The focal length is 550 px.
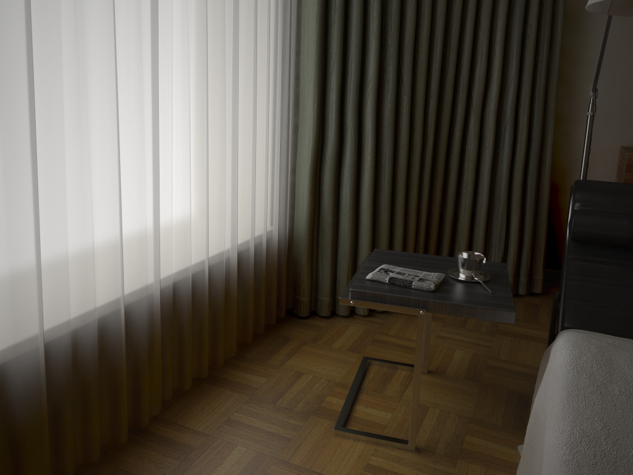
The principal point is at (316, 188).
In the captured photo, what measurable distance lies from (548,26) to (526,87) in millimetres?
348

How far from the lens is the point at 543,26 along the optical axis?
9.76ft

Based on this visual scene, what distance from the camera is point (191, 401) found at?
2025 millimetres

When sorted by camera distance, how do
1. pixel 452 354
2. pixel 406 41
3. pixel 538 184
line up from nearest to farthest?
1. pixel 452 354
2. pixel 406 41
3. pixel 538 184

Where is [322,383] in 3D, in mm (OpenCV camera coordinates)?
(26, 780, 2187)

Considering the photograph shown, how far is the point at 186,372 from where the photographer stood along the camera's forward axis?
2.02 meters

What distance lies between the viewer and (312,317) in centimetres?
281

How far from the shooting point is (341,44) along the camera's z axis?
2.55 m

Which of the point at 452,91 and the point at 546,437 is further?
the point at 452,91

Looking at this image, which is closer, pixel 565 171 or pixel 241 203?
pixel 241 203

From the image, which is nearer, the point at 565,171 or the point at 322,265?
the point at 322,265

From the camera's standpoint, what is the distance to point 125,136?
165 centimetres

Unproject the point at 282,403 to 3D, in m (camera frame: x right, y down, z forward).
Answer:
(-0.13, 0.80, 2.04)

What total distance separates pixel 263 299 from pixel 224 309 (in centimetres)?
34

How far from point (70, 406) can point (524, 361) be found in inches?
73.1

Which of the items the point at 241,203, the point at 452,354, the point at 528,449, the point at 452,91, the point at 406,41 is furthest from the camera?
the point at 452,91

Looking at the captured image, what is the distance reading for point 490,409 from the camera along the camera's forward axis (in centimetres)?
205

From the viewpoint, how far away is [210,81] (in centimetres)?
201

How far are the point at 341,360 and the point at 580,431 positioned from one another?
1269mm

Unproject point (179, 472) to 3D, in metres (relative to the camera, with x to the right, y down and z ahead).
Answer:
(-0.41, 0.86, 1.65)

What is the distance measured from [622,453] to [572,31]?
2.64 meters

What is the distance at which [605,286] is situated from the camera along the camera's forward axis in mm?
2107

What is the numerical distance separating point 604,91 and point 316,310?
2076mm
